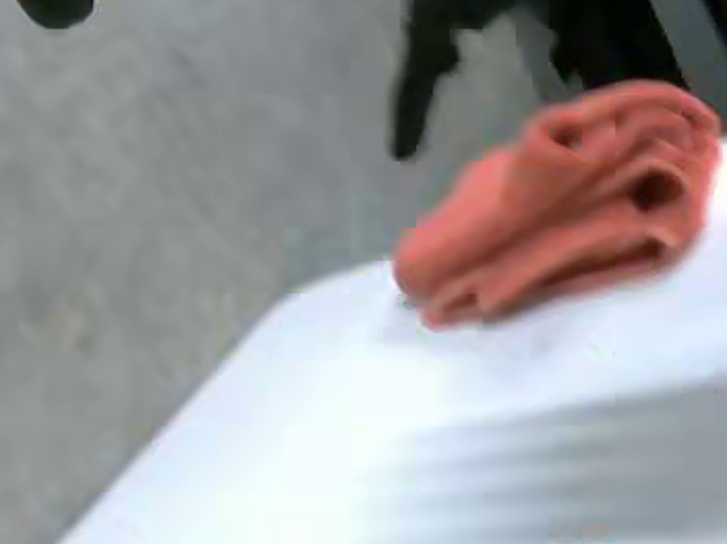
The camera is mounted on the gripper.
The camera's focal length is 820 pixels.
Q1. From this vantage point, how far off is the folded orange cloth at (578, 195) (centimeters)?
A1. 51.1

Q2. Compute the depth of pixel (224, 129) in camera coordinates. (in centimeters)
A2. 89.4

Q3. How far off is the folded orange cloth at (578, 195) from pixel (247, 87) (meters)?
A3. 0.535

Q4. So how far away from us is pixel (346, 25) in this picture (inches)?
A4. 44.6

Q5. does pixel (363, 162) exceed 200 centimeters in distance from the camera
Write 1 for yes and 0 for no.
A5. 0

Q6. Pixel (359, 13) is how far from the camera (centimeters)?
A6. 117.0

